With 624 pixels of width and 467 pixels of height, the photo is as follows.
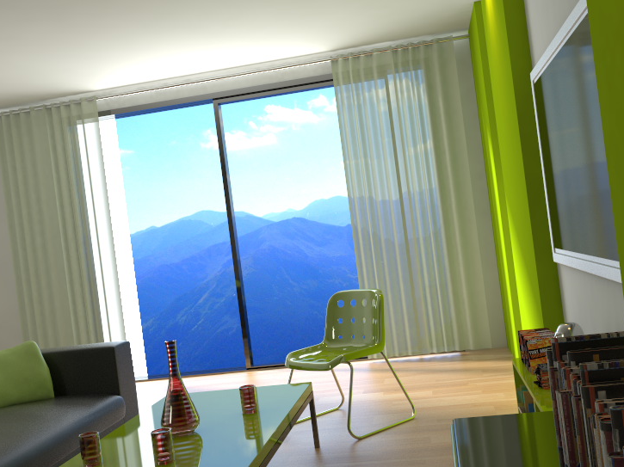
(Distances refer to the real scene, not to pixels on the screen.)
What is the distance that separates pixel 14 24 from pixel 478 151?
3.70 metres

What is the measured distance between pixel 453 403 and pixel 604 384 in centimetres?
337

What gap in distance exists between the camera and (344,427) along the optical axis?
4372 mm

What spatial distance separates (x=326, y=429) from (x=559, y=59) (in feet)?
7.97

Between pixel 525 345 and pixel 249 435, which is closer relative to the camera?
pixel 249 435

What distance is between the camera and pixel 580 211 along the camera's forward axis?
296 cm

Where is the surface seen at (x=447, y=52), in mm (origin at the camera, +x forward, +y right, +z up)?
(6289, 1111, 1478)

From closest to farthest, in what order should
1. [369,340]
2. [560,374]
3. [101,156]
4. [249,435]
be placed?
[560,374] → [249,435] → [369,340] → [101,156]

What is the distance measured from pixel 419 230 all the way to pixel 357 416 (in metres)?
2.18

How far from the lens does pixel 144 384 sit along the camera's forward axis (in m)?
6.72

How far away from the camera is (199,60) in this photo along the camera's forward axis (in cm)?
615

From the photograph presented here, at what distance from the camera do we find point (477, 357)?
6069 mm

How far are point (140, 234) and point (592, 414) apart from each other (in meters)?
11.7

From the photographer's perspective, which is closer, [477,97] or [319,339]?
[477,97]

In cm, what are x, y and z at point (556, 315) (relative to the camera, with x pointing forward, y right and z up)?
(390, 124, -42)

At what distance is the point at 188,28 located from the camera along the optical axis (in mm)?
5236

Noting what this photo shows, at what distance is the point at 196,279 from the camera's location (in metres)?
12.8

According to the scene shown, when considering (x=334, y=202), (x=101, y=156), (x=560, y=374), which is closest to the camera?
(x=560, y=374)

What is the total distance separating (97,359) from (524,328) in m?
2.64

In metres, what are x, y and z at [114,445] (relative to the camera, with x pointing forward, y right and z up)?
(3.16, -0.83, -0.89)

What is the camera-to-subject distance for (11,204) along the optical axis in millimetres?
6940

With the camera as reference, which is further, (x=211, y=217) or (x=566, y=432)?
(x=211, y=217)

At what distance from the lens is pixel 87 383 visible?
4.47 m
